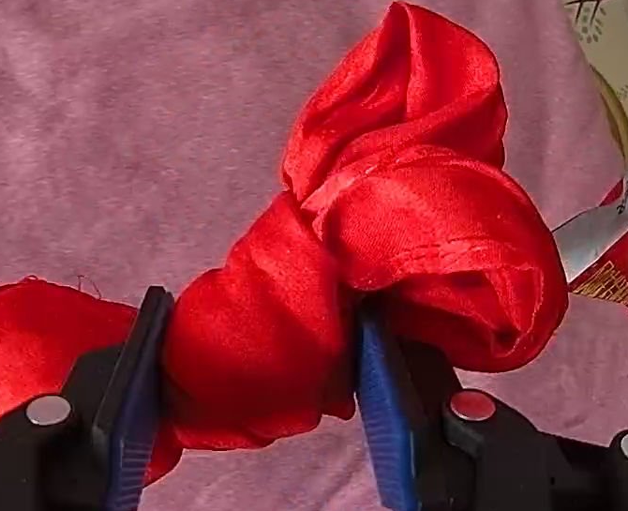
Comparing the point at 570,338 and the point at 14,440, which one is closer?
the point at 14,440

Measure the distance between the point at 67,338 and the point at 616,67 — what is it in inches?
50.96

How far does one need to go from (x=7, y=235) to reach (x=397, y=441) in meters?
0.200

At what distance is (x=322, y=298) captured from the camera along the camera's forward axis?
0.101 metres

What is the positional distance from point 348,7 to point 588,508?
26.9cm

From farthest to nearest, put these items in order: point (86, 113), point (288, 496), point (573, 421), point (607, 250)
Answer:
point (573, 421) > point (288, 496) > point (86, 113) > point (607, 250)

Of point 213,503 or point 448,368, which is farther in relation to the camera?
point 213,503

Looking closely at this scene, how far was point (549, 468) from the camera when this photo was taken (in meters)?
0.071

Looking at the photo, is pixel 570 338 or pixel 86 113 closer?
pixel 86 113

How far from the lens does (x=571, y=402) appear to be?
0.315 meters

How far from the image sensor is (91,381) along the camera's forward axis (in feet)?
0.282

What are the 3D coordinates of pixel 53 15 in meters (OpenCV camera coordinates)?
(-0.118, -0.107, 0.227)

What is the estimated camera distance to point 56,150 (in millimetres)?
227

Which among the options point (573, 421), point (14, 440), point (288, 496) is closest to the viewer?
point (14, 440)

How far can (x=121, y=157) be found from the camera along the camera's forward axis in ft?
0.778

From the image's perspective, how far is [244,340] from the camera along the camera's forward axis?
9.8 cm

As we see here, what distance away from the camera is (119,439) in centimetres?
7.5

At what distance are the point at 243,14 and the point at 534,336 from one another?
0.219 m

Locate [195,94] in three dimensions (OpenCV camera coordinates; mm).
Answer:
(-53, -72, 249)

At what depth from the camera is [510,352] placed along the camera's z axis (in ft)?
0.335

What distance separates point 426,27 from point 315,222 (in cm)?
4.6

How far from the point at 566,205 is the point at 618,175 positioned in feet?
0.203

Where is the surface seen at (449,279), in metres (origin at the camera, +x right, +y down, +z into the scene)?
(0.024, 0.005, 0.100)
